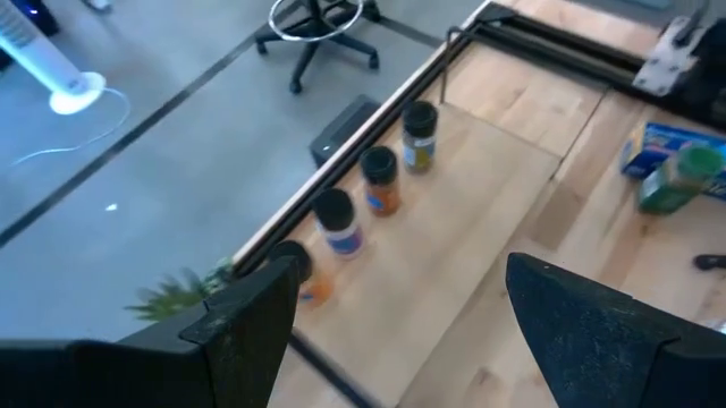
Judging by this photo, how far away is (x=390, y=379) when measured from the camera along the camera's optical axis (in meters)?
0.406

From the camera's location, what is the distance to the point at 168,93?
188.1cm

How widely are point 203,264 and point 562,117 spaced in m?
1.300

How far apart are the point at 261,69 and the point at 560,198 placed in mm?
1725

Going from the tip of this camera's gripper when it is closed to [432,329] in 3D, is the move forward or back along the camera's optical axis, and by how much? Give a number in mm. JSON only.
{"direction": "forward", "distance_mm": 317}

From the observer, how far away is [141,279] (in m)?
1.412

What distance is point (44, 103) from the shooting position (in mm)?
1953

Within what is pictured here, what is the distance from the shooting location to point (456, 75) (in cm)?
67.0

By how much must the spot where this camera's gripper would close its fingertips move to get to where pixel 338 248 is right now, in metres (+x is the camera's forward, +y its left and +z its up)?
(0.331, 0.042, -0.031)

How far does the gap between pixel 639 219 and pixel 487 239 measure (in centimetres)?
22.9

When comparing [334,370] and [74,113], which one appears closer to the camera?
[334,370]

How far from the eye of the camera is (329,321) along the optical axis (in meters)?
0.444

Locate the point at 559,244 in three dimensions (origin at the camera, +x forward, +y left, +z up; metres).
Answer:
(0.502, -0.267, -0.051)

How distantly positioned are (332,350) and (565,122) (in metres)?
0.504

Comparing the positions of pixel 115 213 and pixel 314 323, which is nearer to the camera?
pixel 314 323

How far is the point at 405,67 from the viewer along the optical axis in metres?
1.784

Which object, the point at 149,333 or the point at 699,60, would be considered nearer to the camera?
the point at 149,333

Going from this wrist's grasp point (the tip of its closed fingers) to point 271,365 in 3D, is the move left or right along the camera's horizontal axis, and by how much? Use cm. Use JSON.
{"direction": "left", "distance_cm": 3.2}

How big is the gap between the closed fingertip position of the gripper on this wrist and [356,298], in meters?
0.356

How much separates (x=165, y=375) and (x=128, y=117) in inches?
86.02

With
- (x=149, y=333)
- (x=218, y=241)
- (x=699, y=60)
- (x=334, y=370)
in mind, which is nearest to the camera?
(x=149, y=333)

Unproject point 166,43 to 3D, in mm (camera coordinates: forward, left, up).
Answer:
(2077, 1137, 933)

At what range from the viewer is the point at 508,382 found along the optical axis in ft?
1.413

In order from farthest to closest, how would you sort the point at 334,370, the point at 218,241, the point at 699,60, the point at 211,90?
the point at 211,90 → the point at 218,241 → the point at 699,60 → the point at 334,370

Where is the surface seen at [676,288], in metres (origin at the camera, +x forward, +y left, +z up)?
(0.459, -0.393, -0.103)

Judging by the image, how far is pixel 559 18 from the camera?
703 mm

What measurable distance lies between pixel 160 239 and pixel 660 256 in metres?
1.584
